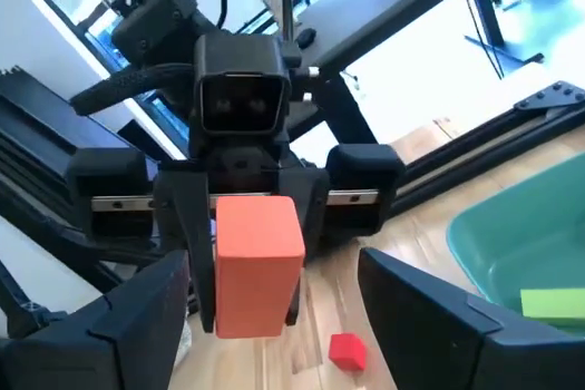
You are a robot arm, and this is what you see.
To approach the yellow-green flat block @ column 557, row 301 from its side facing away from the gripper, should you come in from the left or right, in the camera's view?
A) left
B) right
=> B)
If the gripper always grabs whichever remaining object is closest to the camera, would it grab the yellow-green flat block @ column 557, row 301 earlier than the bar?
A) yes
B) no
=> B)
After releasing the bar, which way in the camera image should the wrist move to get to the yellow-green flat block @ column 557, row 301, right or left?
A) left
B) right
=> B)
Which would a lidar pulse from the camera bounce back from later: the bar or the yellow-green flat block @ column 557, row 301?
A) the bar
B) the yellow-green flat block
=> B)
